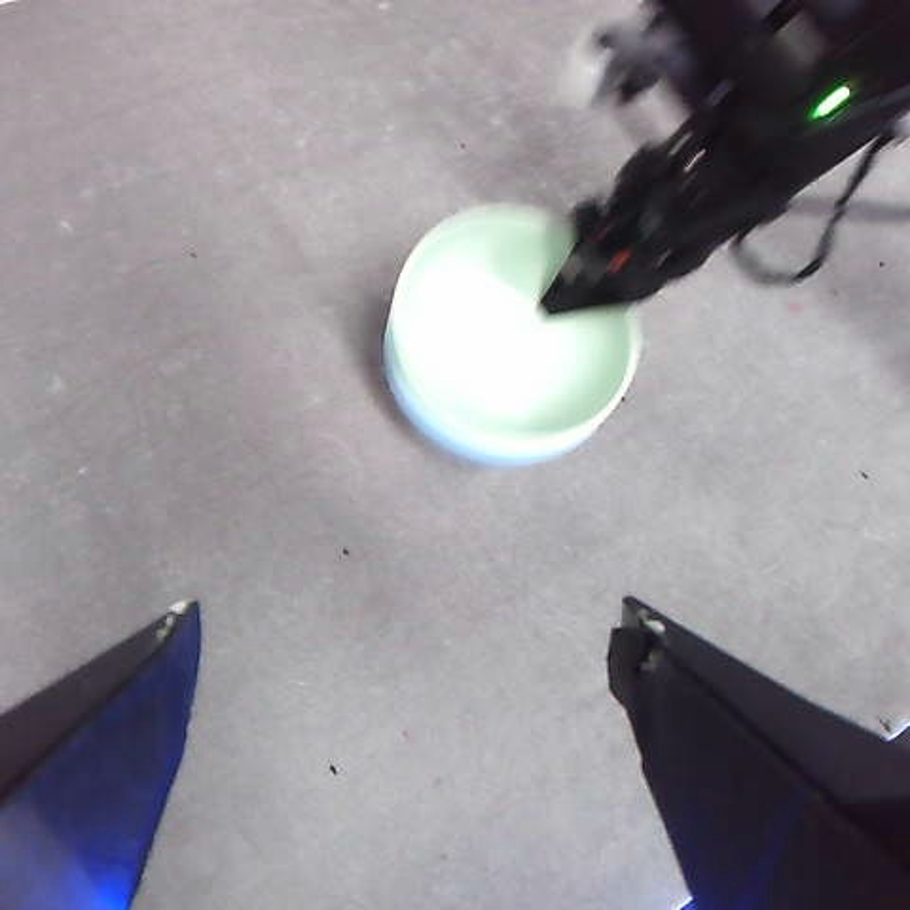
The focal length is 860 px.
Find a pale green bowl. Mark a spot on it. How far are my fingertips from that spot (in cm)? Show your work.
Where the fingertips would meet: pixel (407, 629), depth ≈ 13.3 cm
Pale green bowl: pixel (510, 383), depth ≈ 50.5 cm
Ahead = object depth - fingertip depth = 50.5 - 13.3 = 37.2 cm
Right of the fingertips ≈ 6.0 cm
Down from the fingertips ≈ -6.9 cm
Total distance = √(ahead² + right² + down²) = √(37.2² + 6.0² + (-6.9)²) = 38.3 cm
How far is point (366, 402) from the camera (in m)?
0.56
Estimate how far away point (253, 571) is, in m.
0.50
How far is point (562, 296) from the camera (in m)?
0.49
